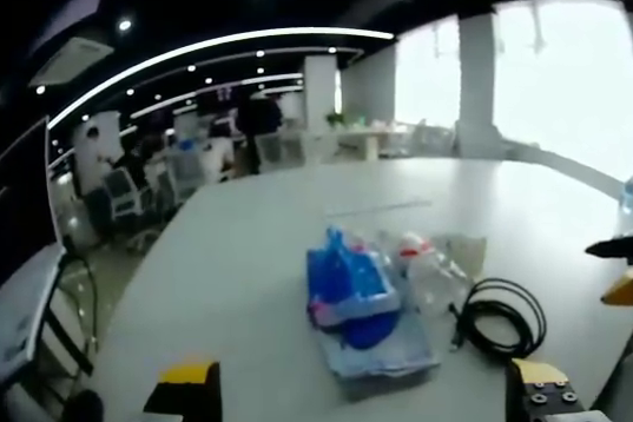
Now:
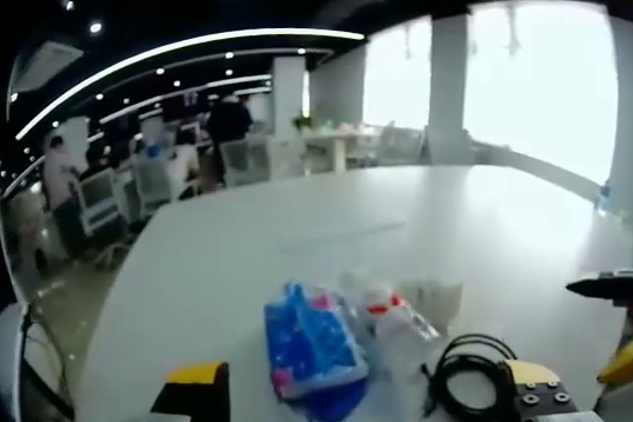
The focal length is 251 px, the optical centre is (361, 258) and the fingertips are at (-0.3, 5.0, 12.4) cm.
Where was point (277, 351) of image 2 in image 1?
[316, 288]
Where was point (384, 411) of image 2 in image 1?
[414, 340]
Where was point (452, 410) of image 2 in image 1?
[479, 345]
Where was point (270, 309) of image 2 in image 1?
[312, 253]
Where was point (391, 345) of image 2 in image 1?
[421, 285]
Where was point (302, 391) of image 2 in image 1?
[337, 321]
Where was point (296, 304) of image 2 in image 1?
[337, 245]
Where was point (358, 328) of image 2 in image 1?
[392, 271]
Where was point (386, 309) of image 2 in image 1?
[416, 253]
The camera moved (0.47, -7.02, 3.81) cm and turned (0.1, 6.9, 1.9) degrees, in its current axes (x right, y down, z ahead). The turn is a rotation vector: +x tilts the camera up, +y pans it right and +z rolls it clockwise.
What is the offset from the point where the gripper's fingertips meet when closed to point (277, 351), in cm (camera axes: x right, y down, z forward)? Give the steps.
In image 1: (316, 288)
Lens distortion: too large to triangulate
Depth by eye ~ 24.7 cm
Right of the camera ~ -9.1 cm
Down from the camera ~ 10.1 cm
Offset = (right, down, depth) - fingertips = (-9.1, 10.1, 24.7) - (-0.3, 5.0, 12.4) = (-8.8, 5.1, 12.3) cm
Would closing now pinch that exact spot? no
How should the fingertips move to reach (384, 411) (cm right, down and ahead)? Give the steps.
In image 1: (414, 340)
Lens distortion: too large to triangulate
Depth by eye ~ 22.4 cm
Right of the camera ~ 2.4 cm
Down from the camera ~ 15.9 cm
Offset = (right, down, depth) - fingertips = (2.4, 15.9, 22.4) - (-0.3, 5.0, 12.4) = (2.7, 10.9, 10.0) cm
Would closing now pinch that exact spot? no
